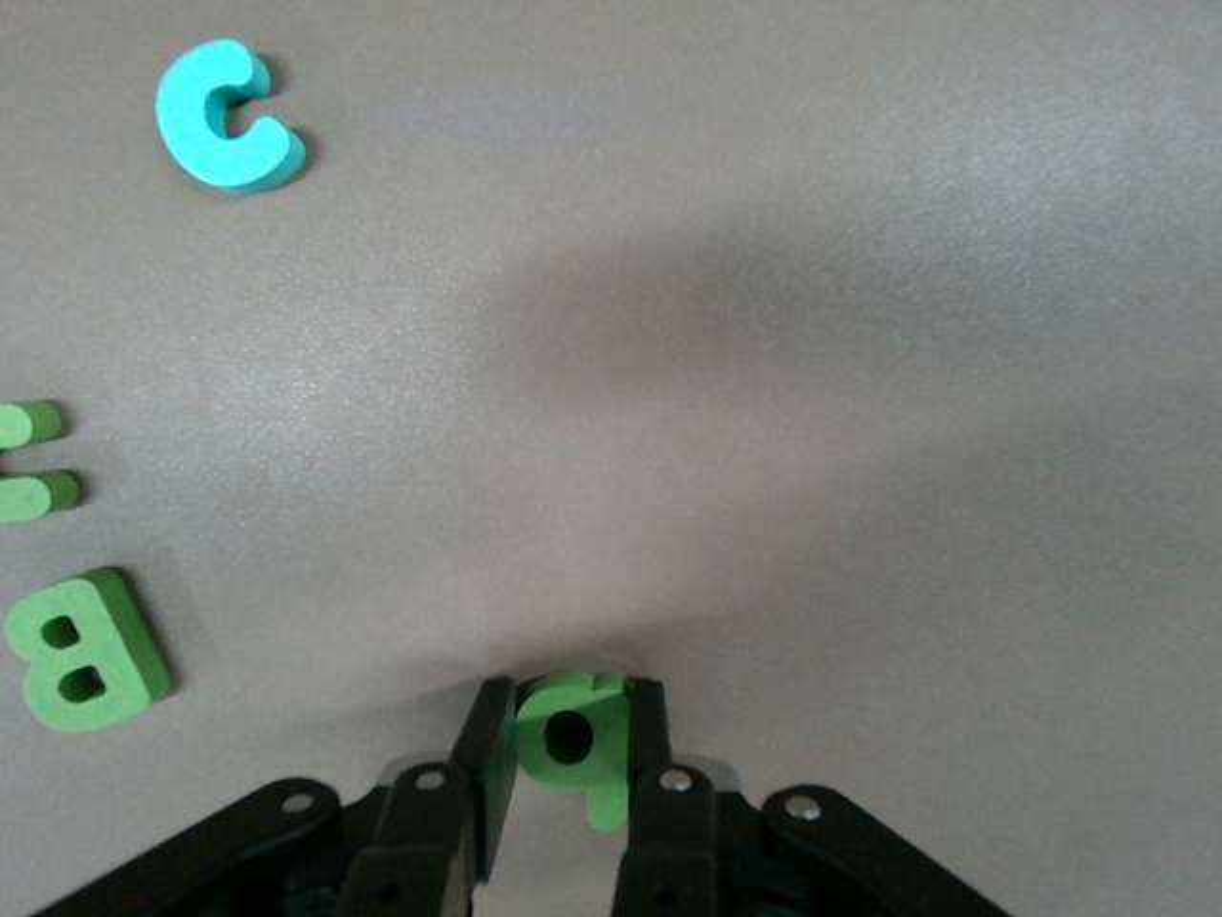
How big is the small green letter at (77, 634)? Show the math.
Physical size ≈ 3.1 cm
Opposite edges: (58, 585), (111, 723)
Apparent size = √((111 - 58)² + (723 - 585)²) = 148 px
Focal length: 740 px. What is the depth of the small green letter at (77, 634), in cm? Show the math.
Depth = focal length × physical size / apparent size = 740 × 3.1 / 148 = 15.5 cm
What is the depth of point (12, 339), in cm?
14.8
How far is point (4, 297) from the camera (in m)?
0.146
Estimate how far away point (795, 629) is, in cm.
15.8
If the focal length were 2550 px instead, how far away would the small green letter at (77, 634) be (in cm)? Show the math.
Depth = focal length × physical size / apparent size = 2550 × 3.1 / 148 = 53.4 cm
